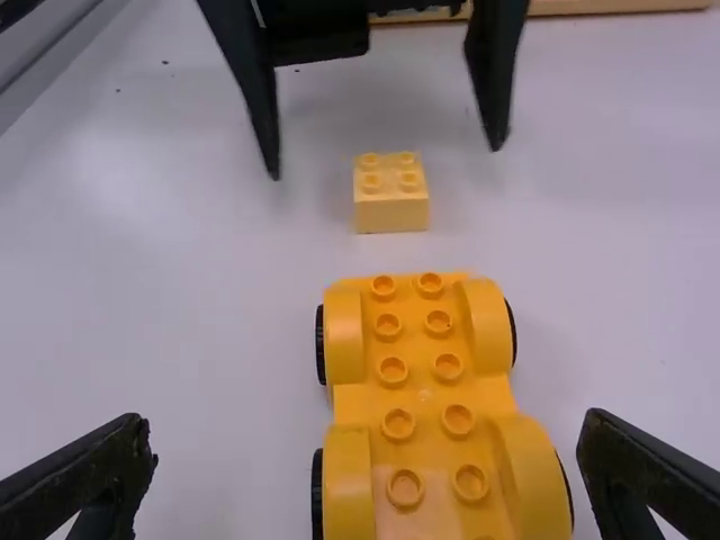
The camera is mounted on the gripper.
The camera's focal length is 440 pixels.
The spot at (579, 277) is at a depth of 178 millimetres.
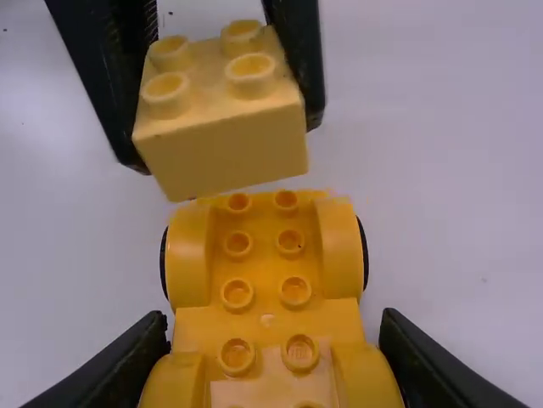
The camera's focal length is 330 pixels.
The spot at (305, 104) is at a depth of 68 millimetres.
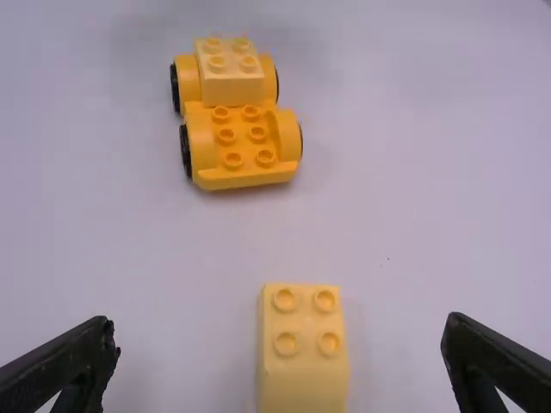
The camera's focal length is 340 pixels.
The spot at (496, 308) is at a depth of 172 millimetres.
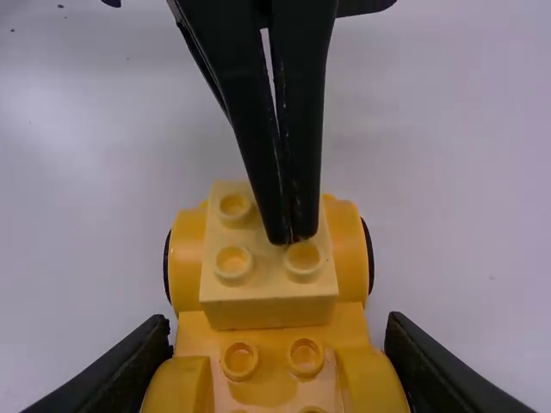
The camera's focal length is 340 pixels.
The spot at (368, 213) is at a depth of 136 millimetres.
